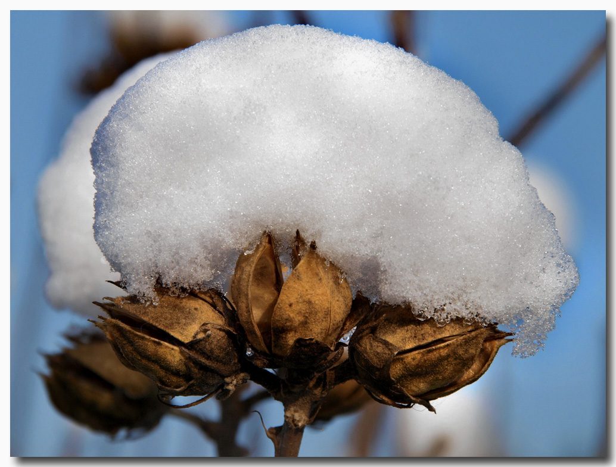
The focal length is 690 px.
Tell me how long the split seed pod located at (420,356) is, end to end. Measure in mm. Don't use digits. Twenty-three millimetres.
To grasp the split seed pod located at (420,356), what opening width is needed? Measure in mm. Don't use digits. Fifteen millimetres.
Please report the distance between the lens and the split seed pod located at (420,356). Measure in mm. Don't use digits. Ninety-nine millimetres.
